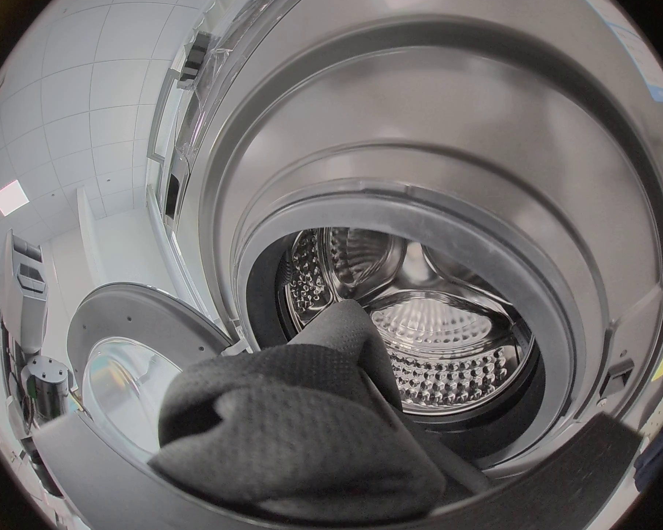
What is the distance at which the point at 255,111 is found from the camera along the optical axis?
0.097 metres

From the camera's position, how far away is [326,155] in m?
0.092

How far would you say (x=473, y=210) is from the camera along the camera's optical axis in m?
0.061

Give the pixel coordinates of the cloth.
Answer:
[297, 430]

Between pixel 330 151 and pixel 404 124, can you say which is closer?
pixel 404 124

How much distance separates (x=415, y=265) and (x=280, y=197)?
12.70 inches

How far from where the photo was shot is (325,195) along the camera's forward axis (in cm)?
9.6

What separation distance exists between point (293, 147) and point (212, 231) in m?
0.151

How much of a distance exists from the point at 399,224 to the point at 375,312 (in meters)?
0.451

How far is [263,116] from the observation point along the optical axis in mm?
98

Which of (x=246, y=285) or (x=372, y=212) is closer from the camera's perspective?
(x=372, y=212)

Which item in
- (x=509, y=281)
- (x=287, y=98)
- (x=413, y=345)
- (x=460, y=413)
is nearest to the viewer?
(x=509, y=281)

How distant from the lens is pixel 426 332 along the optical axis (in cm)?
42.0

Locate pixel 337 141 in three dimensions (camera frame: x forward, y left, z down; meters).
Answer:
(0.085, -0.003, -0.062)

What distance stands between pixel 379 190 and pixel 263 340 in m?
0.242

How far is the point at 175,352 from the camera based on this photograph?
218 mm

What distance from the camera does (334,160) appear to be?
3.56 inches

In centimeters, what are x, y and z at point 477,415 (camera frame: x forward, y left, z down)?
(15.0, -17.0, 17.8)
